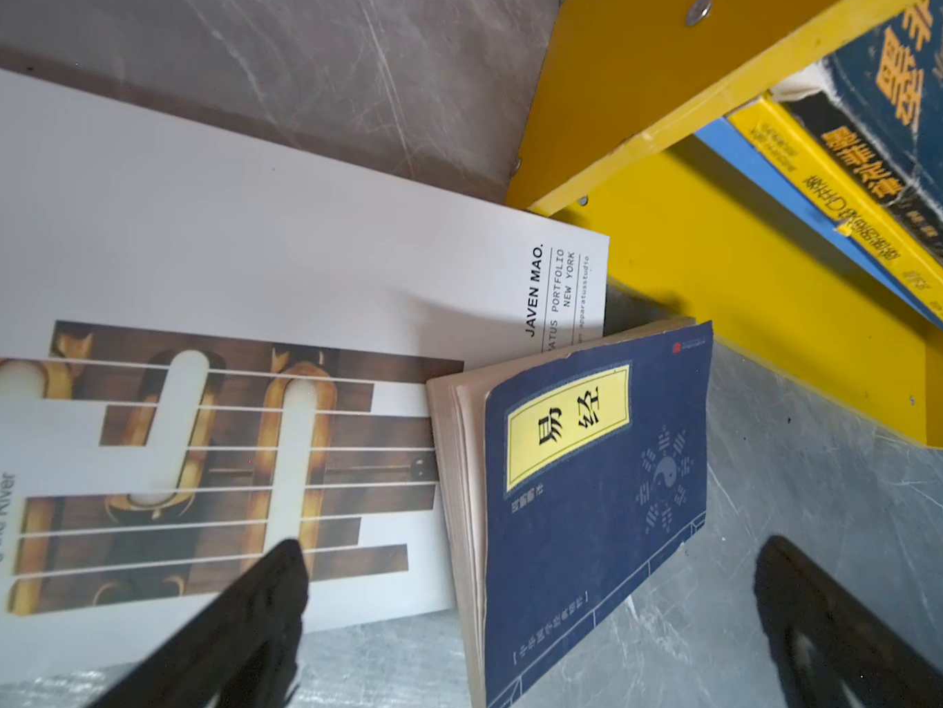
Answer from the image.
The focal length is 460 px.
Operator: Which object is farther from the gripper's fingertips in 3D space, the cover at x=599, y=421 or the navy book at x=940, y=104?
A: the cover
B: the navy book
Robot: B
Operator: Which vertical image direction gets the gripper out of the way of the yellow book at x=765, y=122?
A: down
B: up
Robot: A
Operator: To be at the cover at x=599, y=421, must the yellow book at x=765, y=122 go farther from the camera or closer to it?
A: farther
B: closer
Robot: A
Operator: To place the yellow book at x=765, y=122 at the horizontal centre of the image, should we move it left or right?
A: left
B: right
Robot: A
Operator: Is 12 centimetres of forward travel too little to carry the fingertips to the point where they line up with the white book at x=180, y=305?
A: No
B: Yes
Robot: A
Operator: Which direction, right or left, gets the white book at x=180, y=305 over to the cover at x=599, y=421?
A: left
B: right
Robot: B
